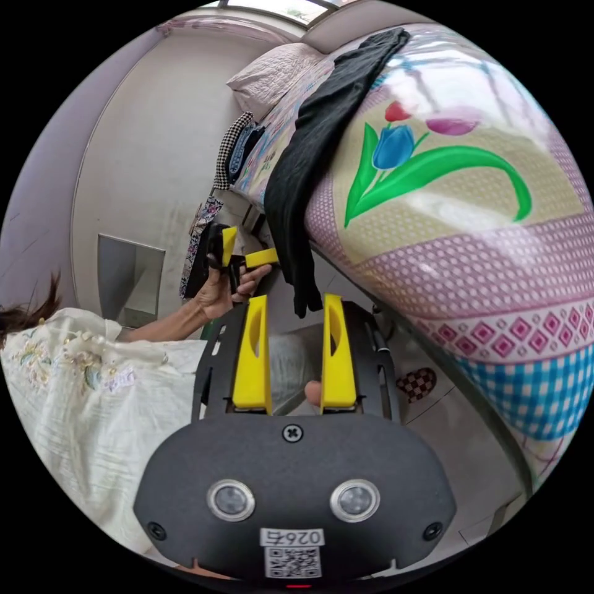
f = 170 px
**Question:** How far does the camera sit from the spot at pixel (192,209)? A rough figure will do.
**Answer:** Roughly 146 centimetres.

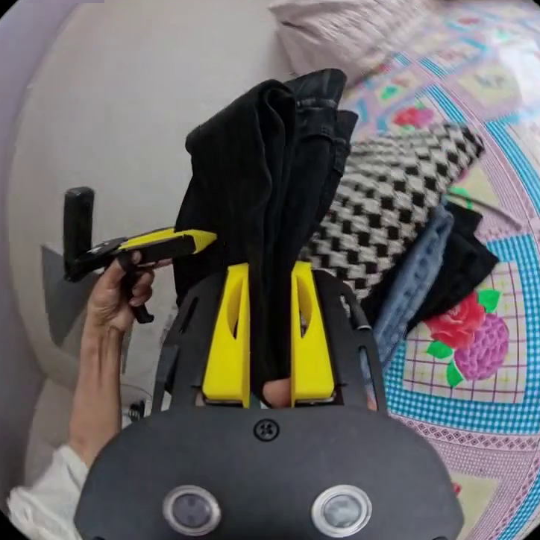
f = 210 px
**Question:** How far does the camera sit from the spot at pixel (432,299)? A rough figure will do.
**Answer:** Roughly 19 centimetres.

